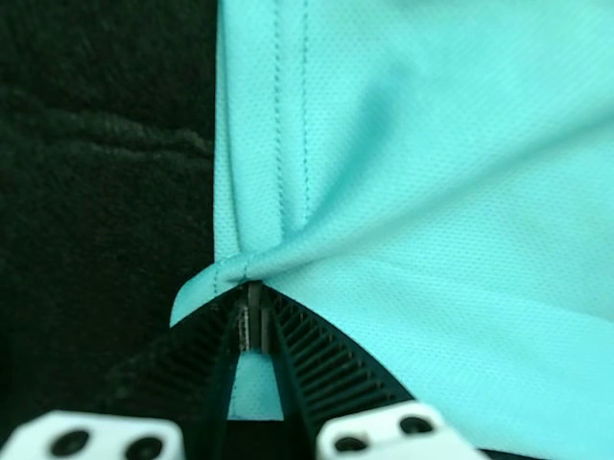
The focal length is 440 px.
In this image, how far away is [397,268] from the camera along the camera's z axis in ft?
0.460

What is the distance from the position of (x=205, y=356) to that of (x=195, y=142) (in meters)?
0.070

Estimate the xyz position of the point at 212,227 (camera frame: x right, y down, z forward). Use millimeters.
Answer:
(-26, 1, 138)

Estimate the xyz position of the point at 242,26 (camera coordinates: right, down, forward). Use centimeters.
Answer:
(-1.5, -5.6, 12.4)

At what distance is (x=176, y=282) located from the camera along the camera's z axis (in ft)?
0.483

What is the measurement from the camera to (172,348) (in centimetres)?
9.5

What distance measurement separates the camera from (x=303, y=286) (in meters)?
0.139

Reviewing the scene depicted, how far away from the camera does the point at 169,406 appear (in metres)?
0.080

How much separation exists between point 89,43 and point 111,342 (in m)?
0.096

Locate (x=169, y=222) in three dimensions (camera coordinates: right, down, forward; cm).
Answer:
(-4.1, 0.0, 14.2)

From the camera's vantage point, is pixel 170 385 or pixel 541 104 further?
pixel 541 104

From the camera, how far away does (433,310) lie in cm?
14.4

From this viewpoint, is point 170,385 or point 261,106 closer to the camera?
point 170,385

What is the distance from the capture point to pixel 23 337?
0.485ft

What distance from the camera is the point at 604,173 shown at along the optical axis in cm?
14.2

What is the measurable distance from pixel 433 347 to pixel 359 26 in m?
0.105

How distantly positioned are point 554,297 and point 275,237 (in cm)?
9.9

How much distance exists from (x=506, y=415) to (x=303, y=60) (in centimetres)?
13.6

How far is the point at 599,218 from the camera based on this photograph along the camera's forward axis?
144 mm

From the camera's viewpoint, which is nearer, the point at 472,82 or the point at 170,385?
the point at 170,385
